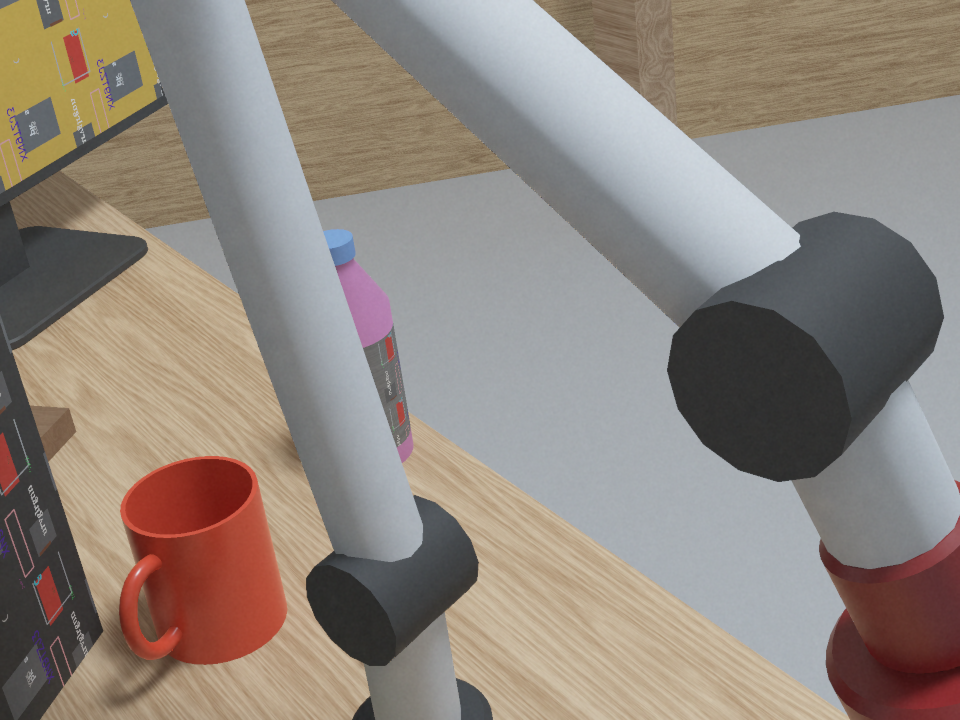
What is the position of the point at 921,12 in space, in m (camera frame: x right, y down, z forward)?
(1.110, -0.874, 3.570)

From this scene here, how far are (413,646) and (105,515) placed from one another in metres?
0.389

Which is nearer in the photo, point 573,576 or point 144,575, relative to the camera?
point 144,575

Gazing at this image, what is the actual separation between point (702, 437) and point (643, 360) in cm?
231.7

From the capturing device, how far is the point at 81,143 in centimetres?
139.0

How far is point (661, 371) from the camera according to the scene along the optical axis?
8.806ft

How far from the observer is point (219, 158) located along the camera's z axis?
0.591 m

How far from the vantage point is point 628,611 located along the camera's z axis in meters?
0.849

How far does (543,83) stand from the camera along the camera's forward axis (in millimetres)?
435

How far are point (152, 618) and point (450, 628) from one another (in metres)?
0.181

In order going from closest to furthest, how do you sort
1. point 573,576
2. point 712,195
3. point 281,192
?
point 712,195, point 281,192, point 573,576

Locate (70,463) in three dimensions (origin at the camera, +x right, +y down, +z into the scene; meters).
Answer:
(-0.307, 0.078, 1.066)

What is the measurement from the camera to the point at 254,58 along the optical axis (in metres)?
0.588

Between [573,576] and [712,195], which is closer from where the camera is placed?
[712,195]

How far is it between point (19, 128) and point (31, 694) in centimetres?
66.3

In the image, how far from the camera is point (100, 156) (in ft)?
11.333

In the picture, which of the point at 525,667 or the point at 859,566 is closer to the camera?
the point at 859,566

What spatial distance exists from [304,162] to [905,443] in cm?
321.0

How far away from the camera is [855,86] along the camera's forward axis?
11.953 feet

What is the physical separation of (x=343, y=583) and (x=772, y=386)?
1.050 feet

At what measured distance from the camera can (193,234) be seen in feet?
11.468

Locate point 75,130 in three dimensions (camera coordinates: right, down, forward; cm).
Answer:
(-39.3, -22.3, 138.0)

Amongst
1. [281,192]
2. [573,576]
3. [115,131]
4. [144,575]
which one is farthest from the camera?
[115,131]
